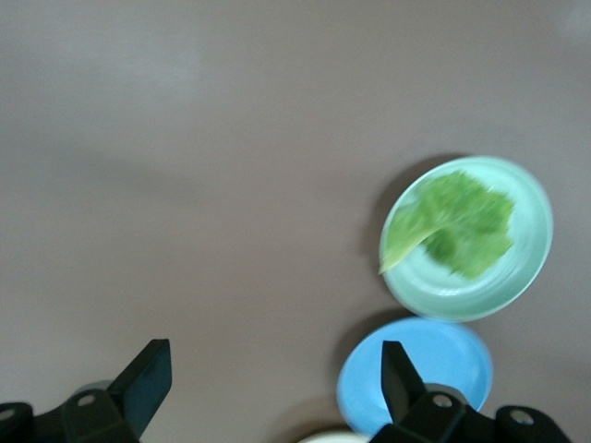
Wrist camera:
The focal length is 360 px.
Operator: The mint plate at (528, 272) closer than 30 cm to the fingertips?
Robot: No
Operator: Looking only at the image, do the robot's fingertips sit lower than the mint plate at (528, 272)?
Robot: Yes
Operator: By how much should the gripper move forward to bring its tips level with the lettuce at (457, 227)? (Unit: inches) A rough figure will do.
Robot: 10
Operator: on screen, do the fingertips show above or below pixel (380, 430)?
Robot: Above
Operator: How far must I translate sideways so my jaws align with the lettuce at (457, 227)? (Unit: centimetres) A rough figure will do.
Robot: 19 to the right
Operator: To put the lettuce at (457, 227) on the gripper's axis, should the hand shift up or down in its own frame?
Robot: up
